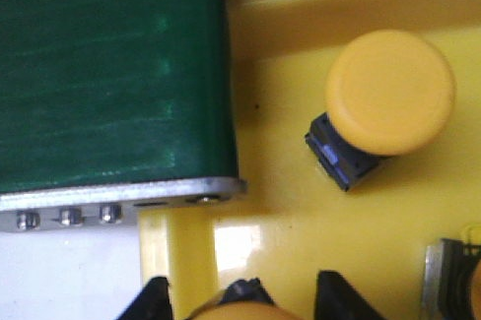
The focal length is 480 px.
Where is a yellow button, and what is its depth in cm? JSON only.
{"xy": [389, 88], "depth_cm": 14.4}
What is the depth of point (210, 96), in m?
0.157
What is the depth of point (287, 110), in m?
0.225
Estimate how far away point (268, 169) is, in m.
0.220
